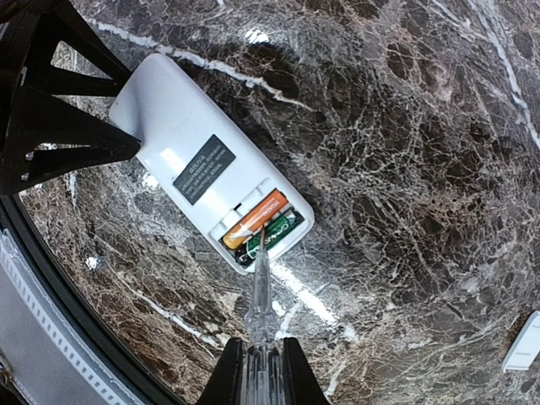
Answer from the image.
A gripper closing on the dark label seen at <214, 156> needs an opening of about 1.6 centimetres.
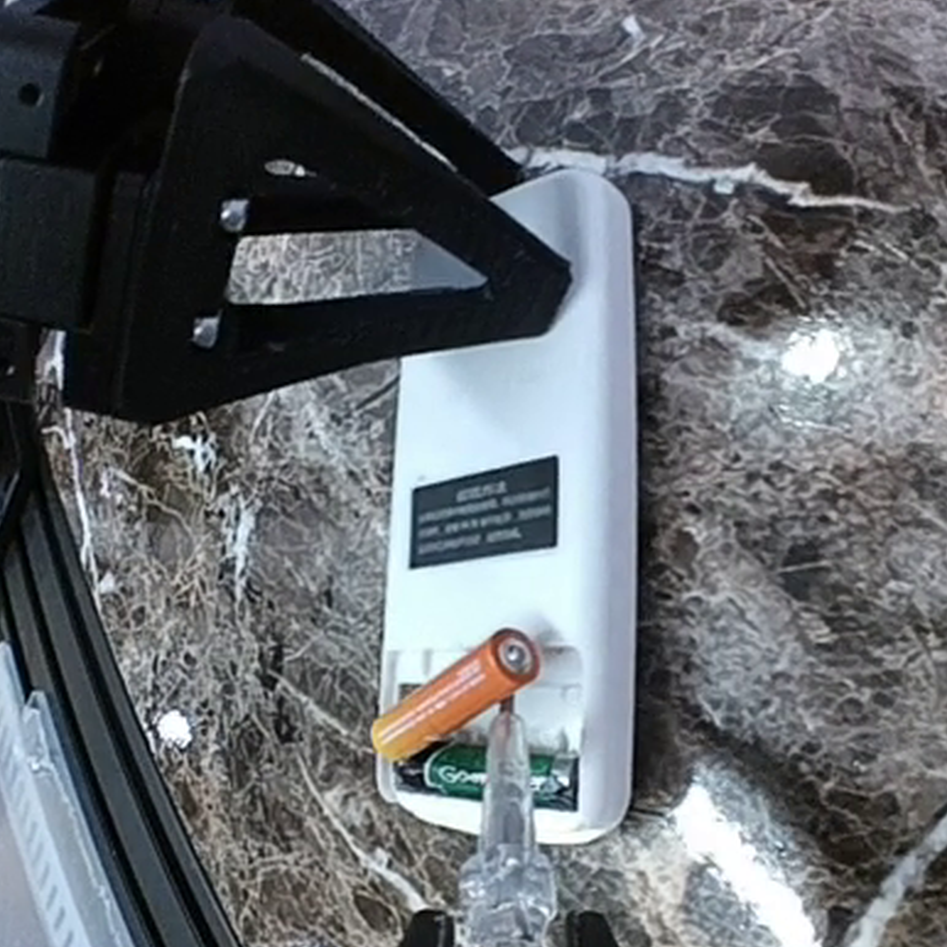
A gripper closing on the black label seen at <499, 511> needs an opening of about 1.7 centimetres.
